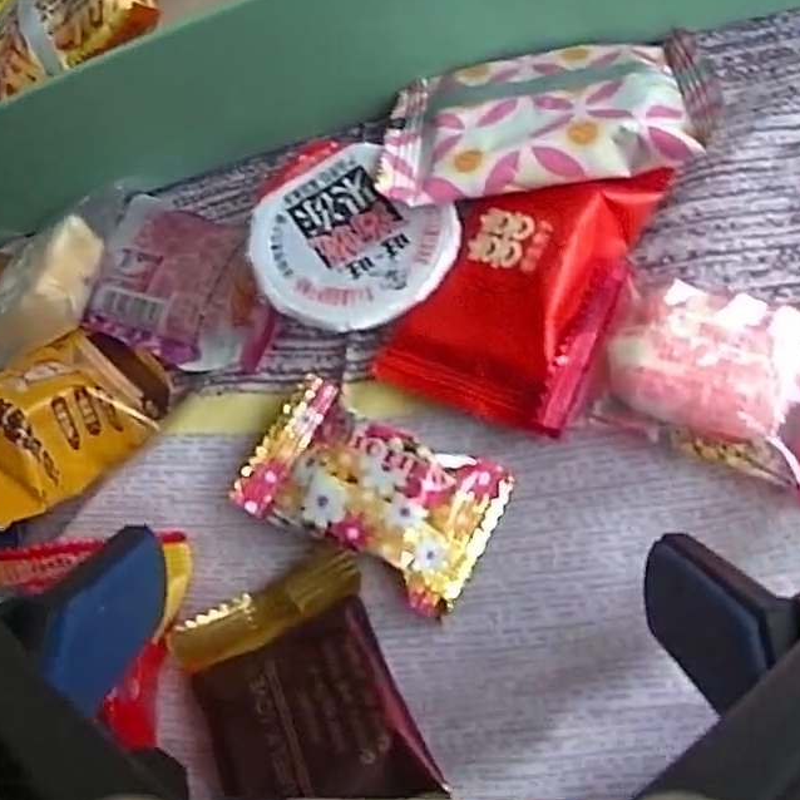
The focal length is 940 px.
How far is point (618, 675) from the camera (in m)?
0.169
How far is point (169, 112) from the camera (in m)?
0.262
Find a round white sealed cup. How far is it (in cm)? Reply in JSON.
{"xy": [349, 247], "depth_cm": 21.5}
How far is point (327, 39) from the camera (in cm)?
24.0
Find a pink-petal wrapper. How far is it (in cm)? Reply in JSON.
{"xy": [552, 121], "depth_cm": 20.9}
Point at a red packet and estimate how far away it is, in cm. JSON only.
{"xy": [515, 296], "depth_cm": 20.3}
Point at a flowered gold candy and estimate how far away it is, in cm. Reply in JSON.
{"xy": [373, 483], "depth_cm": 19.9}
